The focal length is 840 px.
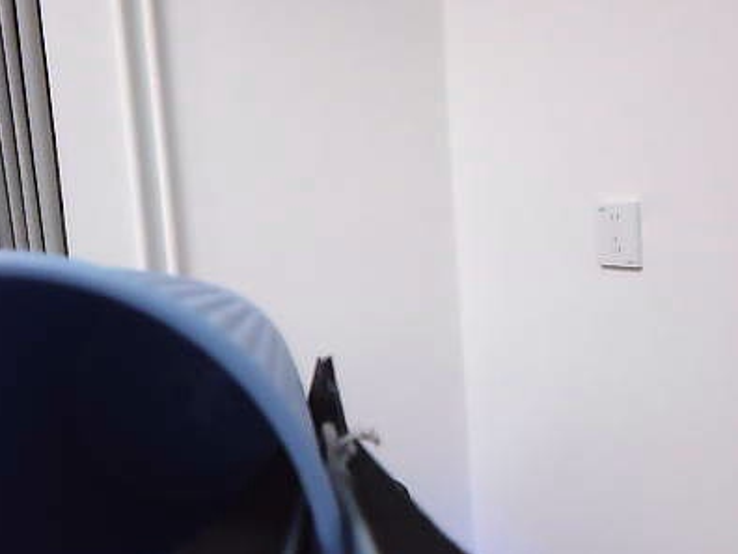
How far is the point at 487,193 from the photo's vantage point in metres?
1.384

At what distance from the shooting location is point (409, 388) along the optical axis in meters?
1.480

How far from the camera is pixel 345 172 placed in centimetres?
143.9

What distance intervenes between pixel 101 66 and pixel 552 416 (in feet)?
2.918

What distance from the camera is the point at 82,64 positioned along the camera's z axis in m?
1.332

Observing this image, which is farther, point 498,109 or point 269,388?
point 498,109

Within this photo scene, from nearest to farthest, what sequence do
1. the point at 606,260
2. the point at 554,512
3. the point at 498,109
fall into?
the point at 606,260 < the point at 554,512 < the point at 498,109

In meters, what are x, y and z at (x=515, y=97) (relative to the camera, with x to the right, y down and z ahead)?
(0.225, -0.277, 1.319)

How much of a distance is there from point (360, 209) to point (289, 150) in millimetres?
158

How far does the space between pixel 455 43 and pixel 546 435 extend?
26.35 inches

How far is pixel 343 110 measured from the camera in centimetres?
143.4

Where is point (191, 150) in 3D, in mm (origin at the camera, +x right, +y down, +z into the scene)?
(-291, -207, 1364)

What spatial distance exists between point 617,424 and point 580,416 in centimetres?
7.2

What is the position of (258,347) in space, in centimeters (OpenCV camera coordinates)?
(-1.6, 1.0, 11.9)

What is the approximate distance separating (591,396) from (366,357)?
42.0cm

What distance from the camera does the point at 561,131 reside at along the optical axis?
1234 mm

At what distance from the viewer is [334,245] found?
144.1 cm

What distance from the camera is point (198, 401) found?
0.211 meters

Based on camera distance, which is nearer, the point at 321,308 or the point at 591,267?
the point at 591,267

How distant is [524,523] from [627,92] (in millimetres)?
671

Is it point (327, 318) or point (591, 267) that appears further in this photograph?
point (327, 318)

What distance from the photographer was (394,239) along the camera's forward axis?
4.802 ft

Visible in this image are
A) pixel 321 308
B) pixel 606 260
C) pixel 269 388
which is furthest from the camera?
pixel 321 308
